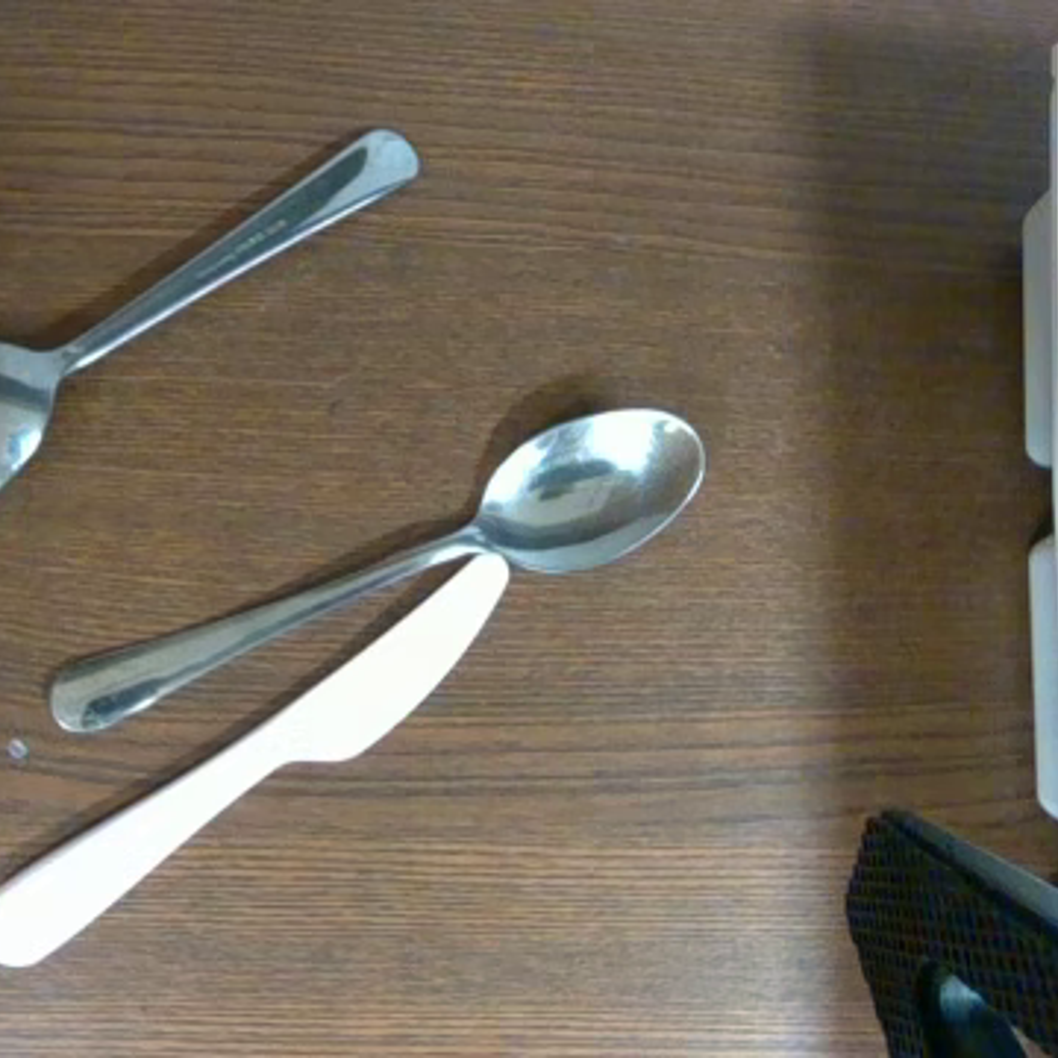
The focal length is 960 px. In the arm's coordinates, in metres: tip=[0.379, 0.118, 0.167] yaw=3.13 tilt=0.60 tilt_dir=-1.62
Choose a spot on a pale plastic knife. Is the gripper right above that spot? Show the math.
Pale plastic knife: at (330, 724)
Spot straight below the gripper: (385, 737)
Gap right in the picture ≈ -0.015 m
Gap up in the picture ≈ 0.004 m
Picture right, in the arm's axes = (cos(yaw), sin(yaw)) = (cos(3.13), sin(3.13)) = (-1.000, 0.012)
Picture up, in the arm's axes = (-sin(yaw), cos(yaw)) = (-0.012, -1.000)
Move = gap right × picture right + gap up × picture up = -0.015 × (-1.000, 0.012) + 0.004 × (-0.012, -1.000) = (0.015, -0.004) m
Goal = tip + move = (0.379, 0.118) + (0.015, -0.004) = (0.394, 0.114) m
Distance to move = √(0.015² + (-0.004)²) = 0.016 m
Lined up (within 0.02 m)? 0.016 < 0.02, so yes
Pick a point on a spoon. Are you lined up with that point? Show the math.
Spoon: at (592, 486)
Spot straight below the gripper: (385, 737)
Gap right in the picture ≈ 0.059 m
Gap up in the picture ≈ 0.073 m
Picture right, in the arm's axes = (cos(yaw), sin(yaw)) = (cos(3.13), sin(3.13)) = (-1.000, 0.012)
Picture up, in the arm's axes = (-sin(yaw), cos(yaw)) = (-0.012, -1.000)
Move = gap right × picture right + gap up × picture up = 0.059 × (-1.000, 0.012) + 0.073 × (-0.012, -1.000) = (-0.060, -0.072) m
Goal = tip + move = (0.379, 0.118) + (-0.060, -0.072) = (0.319, 0.046) m
Distance to move = √((-0.060)² + (-0.072)²) = 0.094 m
Lined up (within 0.02 m)? 0.094 ≥ 0.02, so no
